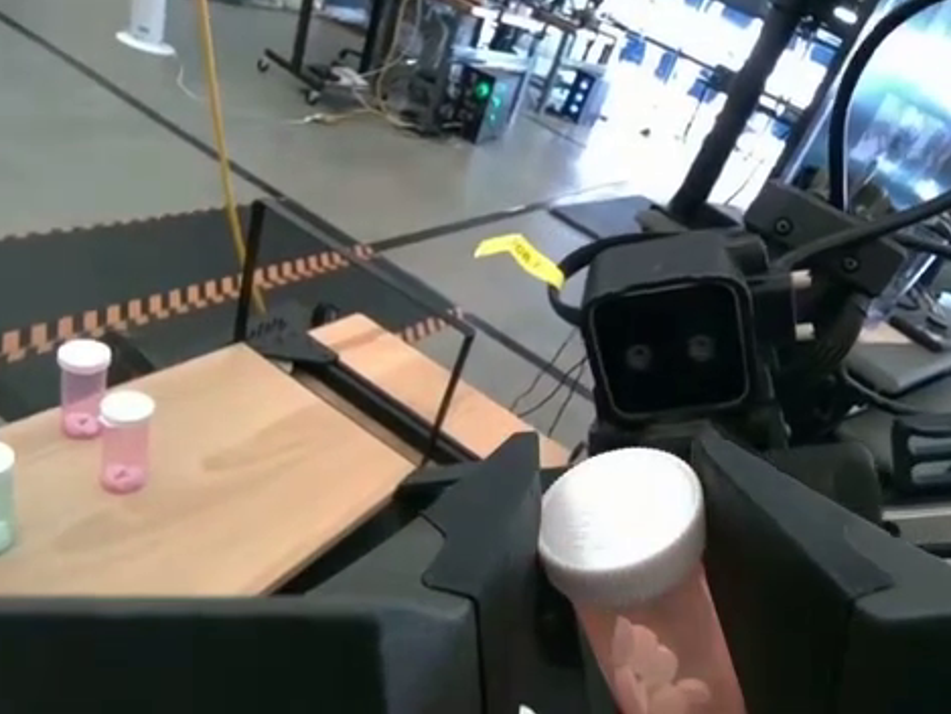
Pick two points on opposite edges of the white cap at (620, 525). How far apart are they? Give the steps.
Actual size ≈ 2.3 cm
Edges: (620, 451), (620, 605)
Size in pixels = 605 − 451 = 154 px
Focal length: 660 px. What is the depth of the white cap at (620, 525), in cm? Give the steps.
Distance = focal length × actual size ÷ size in pixels = 660 × 2.3 ÷ 154 = 9.9 cm
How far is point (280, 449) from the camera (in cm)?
47.3
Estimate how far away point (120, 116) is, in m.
2.897
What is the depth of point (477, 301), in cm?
275.6
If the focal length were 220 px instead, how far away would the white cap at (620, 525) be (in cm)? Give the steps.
Distance = focal length × actual size ÷ size in pixels = 220 × 2.3 ÷ 154 = 3.3 cm
